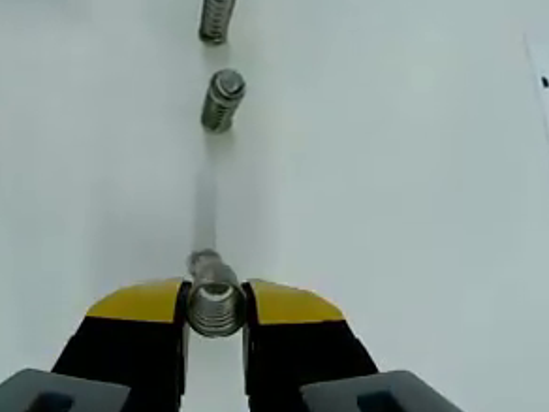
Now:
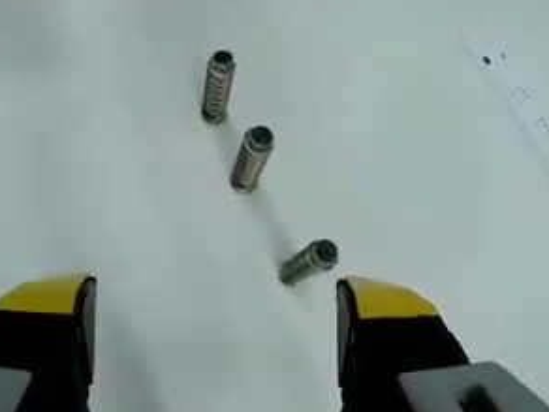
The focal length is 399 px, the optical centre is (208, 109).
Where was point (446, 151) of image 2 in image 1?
[462, 166]
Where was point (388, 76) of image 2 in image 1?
[432, 59]
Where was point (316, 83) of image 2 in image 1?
[348, 41]
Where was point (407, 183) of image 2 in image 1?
[404, 185]
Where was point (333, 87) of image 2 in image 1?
[366, 51]
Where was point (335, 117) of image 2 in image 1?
[355, 85]
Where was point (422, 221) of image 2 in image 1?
[402, 232]
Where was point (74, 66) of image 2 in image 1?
out of view
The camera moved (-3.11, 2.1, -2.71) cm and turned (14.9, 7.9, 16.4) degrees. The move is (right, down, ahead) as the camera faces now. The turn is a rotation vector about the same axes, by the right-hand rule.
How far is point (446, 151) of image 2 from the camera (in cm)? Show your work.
In image 1: (462, 166)
Lens distortion: too large to triangulate
Depth by eye ≈ 26.5 cm
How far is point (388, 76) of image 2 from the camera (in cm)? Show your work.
In image 1: (432, 59)
Lens distortion: too large to triangulate
Depth by eye ≈ 30.0 cm
